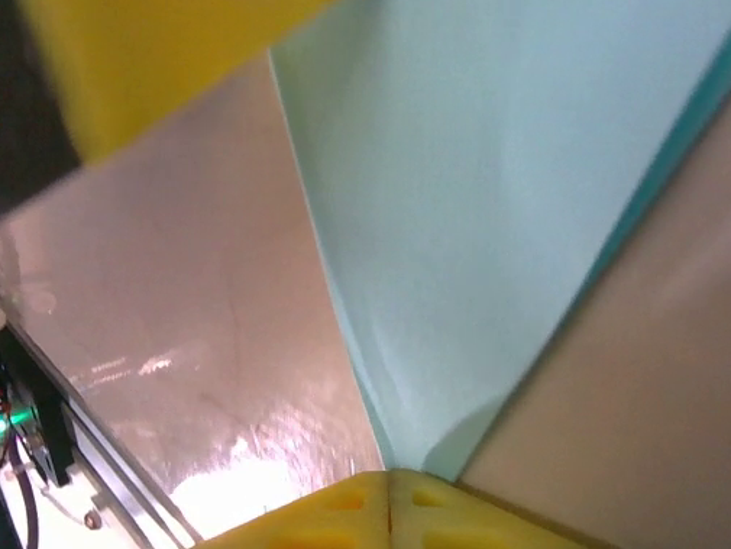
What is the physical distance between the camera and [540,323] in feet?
0.220

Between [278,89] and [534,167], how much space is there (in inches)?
1.77

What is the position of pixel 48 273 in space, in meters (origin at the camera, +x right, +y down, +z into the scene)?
(-0.120, 0.000, 0.217)

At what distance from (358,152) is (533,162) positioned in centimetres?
2.8

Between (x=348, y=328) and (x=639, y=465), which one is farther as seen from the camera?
(x=348, y=328)

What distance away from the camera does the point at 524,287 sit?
0.221 ft

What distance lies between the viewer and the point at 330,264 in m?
0.093

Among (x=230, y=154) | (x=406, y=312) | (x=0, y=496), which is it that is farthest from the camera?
(x=0, y=496)

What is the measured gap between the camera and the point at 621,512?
6.7 cm

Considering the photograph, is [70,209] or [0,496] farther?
[0,496]

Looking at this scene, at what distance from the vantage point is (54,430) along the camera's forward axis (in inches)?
11.26

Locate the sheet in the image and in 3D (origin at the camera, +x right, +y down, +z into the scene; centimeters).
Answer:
[501,167], at (1.6, -1.2, 6.5)

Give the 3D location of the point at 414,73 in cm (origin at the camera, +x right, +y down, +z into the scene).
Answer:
(0.6, -2.4, 7.0)

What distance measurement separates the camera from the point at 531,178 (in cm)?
6.2

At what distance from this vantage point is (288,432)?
0.395 feet

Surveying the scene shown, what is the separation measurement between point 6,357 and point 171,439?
170 mm

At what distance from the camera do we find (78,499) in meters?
0.314

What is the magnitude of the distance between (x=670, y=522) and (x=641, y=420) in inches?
0.50
